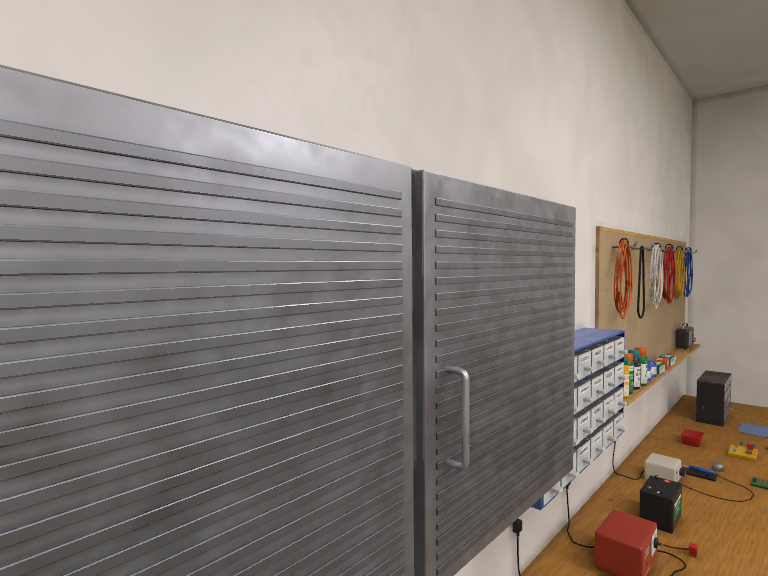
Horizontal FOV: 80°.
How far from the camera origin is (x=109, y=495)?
0.375 m

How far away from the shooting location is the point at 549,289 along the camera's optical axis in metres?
1.020

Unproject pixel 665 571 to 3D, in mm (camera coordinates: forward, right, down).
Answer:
(1673, 1023, 1030)

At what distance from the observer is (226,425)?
1.478 ft

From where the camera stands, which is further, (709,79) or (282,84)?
(709,79)

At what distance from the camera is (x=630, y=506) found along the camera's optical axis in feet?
6.976

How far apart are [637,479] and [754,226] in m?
2.592

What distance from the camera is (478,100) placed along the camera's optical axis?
138.6 centimetres

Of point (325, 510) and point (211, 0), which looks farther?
point (211, 0)

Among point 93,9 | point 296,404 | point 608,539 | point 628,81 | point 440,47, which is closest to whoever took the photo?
point 296,404

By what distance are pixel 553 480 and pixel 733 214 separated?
12.592 ft

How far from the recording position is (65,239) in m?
0.346

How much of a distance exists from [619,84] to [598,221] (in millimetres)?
799

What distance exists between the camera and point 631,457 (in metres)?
2.668

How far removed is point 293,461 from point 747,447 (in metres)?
3.218

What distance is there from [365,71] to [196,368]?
0.835m

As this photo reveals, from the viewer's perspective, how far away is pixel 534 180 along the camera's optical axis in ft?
5.530

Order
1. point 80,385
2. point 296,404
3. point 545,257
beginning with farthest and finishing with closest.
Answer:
point 545,257 → point 296,404 → point 80,385

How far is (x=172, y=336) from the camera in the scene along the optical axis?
410mm

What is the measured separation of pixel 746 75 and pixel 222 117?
4.198 m

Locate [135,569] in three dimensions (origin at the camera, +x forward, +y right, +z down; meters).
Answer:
(0.391, -0.211, 0.239)

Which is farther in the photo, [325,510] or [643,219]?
[643,219]

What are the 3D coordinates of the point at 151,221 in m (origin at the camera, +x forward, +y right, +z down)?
(0.394, -0.199, -0.057)
